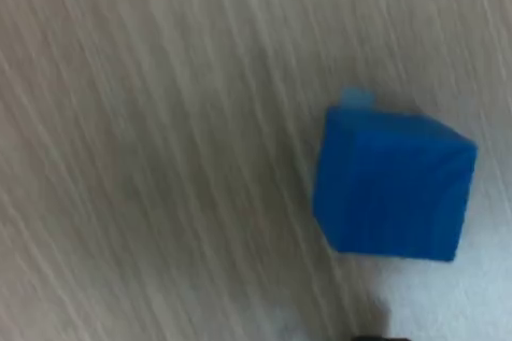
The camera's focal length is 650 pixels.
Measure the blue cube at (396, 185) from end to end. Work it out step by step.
Physical size ≈ 3.3 cm
Edges: (318, 174), (468, 196)
Size in the image = √((468 - 318)² + (196 - 174)²) = 152 px
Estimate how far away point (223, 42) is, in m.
0.145
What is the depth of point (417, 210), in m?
0.130
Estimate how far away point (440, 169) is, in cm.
12.8
